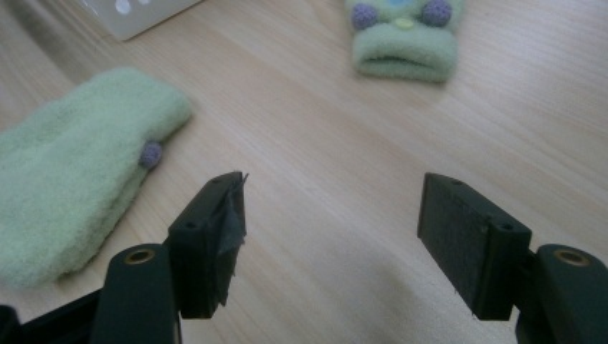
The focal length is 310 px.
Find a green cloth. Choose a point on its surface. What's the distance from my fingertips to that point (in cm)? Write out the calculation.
Where the fingertips would meet: pixel (328, 190), depth ≈ 11.2 cm
Green cloth: pixel (406, 49), depth ≈ 16.9 cm
Forward = object depth - fingertip depth = 16.9 - 11.2 = 5.7 cm
Right of the fingertips ≈ 4.7 cm
Down from the fingertips ≈ -7.3 cm
Straight-line distance = √(forward² + right² + down²) = √(5.7² + 4.7² + (-7.3)²) = 10.4 cm
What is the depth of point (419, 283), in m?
0.122
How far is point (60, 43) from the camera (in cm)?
22.0
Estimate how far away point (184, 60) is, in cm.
20.2
